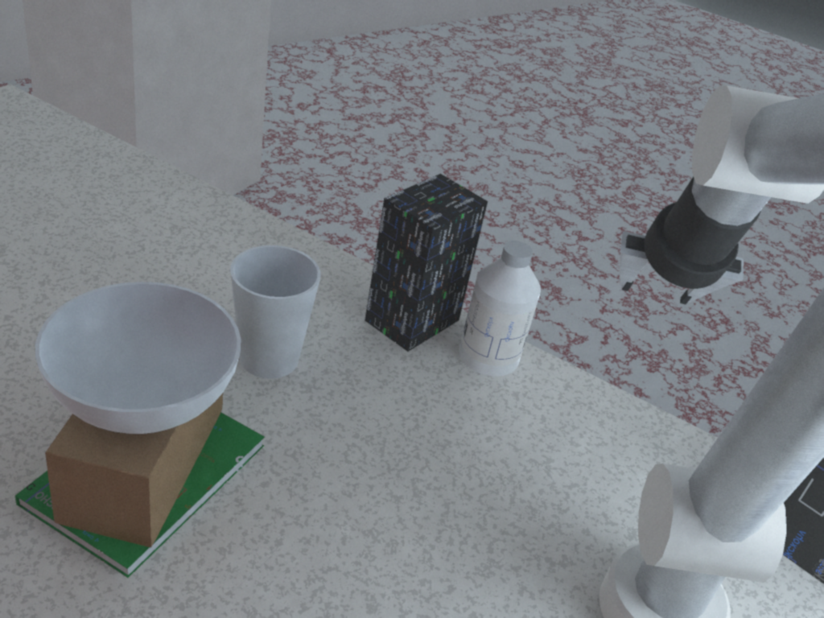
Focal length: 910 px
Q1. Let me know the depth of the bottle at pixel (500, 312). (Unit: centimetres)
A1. 93.4 cm

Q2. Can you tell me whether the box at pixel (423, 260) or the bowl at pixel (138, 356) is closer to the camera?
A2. the bowl

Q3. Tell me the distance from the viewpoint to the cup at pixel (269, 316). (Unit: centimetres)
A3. 86.7 cm

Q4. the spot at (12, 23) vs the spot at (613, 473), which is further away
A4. the spot at (12, 23)

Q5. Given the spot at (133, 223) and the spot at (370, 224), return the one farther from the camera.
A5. the spot at (370, 224)

